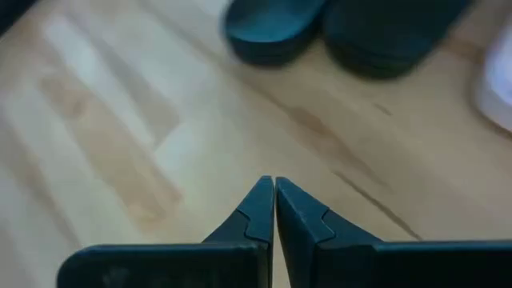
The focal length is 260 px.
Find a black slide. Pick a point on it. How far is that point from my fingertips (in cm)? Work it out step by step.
Where the fingertips would meet: pixel (280, 189), depth ≈ 10.9 cm
Black slide: pixel (270, 26), depth ≈ 18.6 cm
Forward = object depth - fingertip depth = 18.6 - 10.9 = 7.7 cm
Right of the fingertips ≈ 0.1 cm
Down from the fingertips ≈ -10.3 cm
Distance = √(forward² + right² + down²) = √(7.7² + 0.1² + (-10.3)²) = 12.9 cm
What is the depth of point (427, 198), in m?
0.160
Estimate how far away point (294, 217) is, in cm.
7.7
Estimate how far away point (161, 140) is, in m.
0.218
